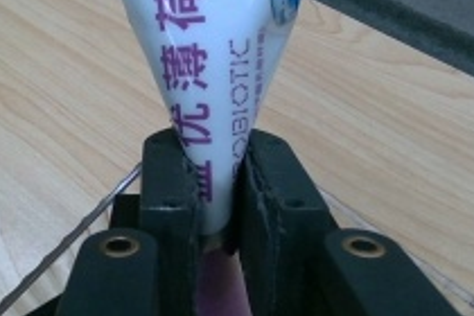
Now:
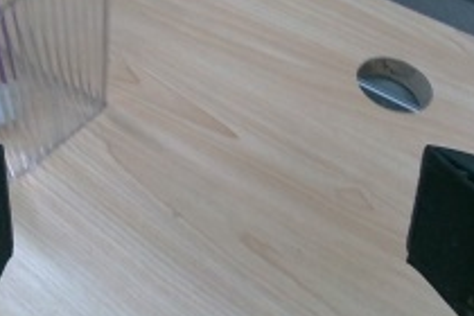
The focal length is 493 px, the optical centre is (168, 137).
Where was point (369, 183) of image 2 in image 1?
out of view
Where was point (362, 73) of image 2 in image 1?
out of view
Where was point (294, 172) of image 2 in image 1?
out of view
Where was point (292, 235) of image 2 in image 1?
out of view
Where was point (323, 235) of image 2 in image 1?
out of view
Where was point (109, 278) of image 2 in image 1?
out of view
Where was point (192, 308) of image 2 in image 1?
out of view
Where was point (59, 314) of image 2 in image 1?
out of view
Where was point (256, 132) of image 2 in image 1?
out of view
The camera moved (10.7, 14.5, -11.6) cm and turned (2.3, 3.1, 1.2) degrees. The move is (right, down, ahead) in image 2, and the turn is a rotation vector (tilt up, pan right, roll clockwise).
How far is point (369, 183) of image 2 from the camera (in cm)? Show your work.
Match in image 1: out of view, so can't triangulate
Depth ≈ 27.7 cm
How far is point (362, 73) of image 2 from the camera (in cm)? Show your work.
Match in image 1: out of view, so can't triangulate
Depth ≈ 33.3 cm
